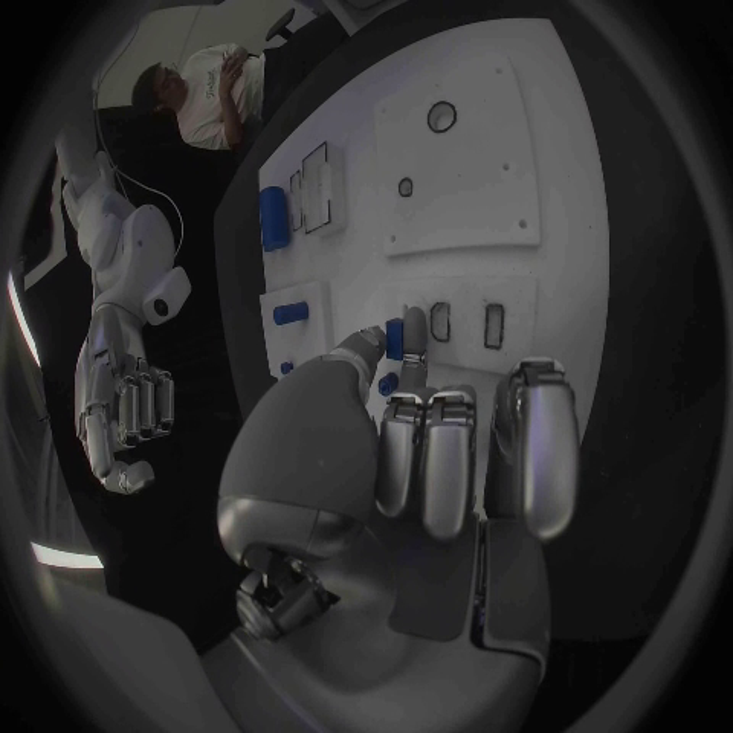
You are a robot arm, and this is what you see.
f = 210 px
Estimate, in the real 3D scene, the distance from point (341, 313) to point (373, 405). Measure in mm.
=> Roughly 81 mm.
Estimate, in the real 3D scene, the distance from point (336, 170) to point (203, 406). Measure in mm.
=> Roughly 1392 mm.
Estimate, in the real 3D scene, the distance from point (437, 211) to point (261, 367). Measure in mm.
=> Roughly 375 mm.
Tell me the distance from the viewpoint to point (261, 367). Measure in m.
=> Looks like 0.378 m.
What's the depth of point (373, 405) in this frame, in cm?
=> Estimated at 20.7 cm.
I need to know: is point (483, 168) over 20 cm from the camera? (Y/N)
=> N.
